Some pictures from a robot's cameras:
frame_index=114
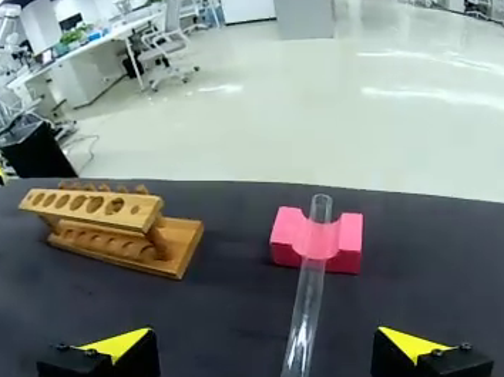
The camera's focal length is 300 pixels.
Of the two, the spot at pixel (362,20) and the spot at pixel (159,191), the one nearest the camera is the spot at pixel (159,191).
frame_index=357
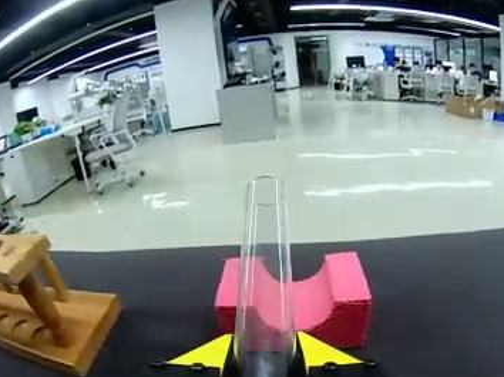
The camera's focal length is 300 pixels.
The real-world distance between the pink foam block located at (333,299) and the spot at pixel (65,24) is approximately 5.69 metres.
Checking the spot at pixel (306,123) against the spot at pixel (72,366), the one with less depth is the spot at pixel (72,366).
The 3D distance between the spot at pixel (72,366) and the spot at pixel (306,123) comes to 4.37 metres.
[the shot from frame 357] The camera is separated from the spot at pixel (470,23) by 4.21 metres.
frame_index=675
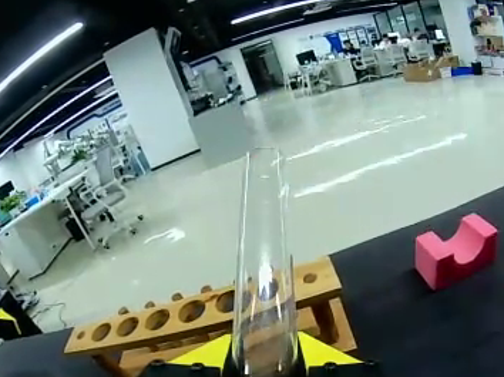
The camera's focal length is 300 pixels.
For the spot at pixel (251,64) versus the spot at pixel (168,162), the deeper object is the spot at pixel (251,64).
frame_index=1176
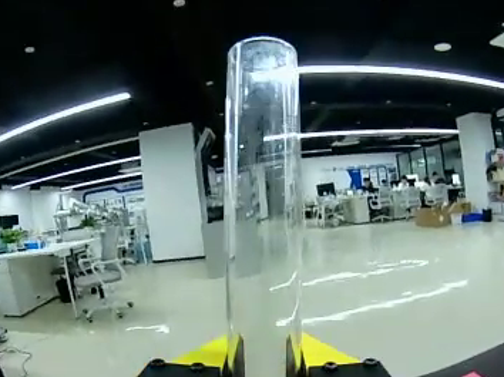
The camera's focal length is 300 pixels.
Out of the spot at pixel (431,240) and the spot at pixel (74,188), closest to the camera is the spot at pixel (431,240).
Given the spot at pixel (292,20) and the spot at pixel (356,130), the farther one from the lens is the spot at pixel (356,130).
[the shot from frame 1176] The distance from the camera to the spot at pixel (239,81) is 0.10 metres.
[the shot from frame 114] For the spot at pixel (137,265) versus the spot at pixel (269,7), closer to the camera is the spot at pixel (137,265).
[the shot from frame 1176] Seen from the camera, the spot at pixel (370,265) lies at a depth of 3.43 metres.
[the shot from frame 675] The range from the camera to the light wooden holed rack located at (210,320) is 0.18 metres.
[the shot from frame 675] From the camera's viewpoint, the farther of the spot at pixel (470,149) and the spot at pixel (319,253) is the spot at pixel (470,149).
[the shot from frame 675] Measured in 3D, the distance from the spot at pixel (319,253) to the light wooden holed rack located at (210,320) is 1.55 metres.
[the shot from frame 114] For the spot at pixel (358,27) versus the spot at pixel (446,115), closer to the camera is the spot at pixel (446,115).
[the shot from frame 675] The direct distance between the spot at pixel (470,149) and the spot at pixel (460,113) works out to 1.22 metres.
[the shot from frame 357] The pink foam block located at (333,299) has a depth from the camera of 0.14 metres.
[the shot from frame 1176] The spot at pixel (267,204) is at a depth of 0.09 metres.
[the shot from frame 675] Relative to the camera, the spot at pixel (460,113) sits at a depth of 3.05 metres.
